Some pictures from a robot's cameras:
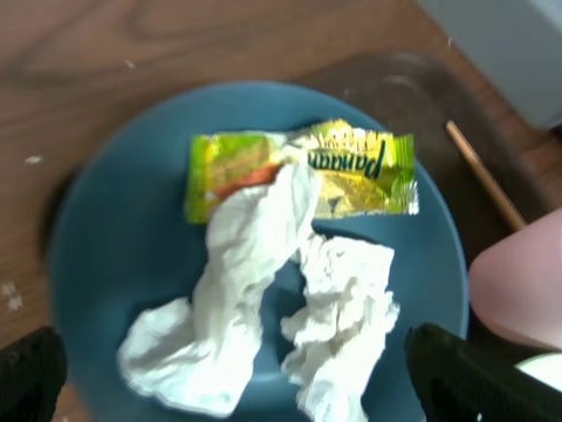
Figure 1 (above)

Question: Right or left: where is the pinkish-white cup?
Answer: right

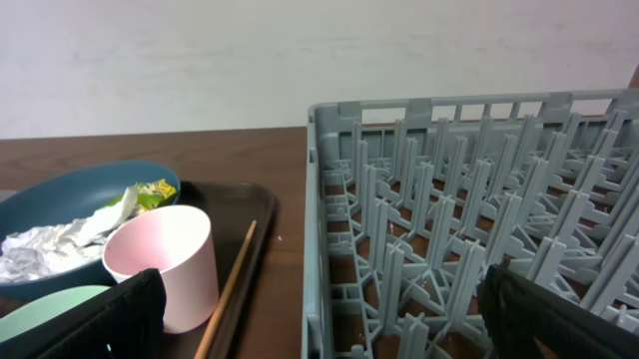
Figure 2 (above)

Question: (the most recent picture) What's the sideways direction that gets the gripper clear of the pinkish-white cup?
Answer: right

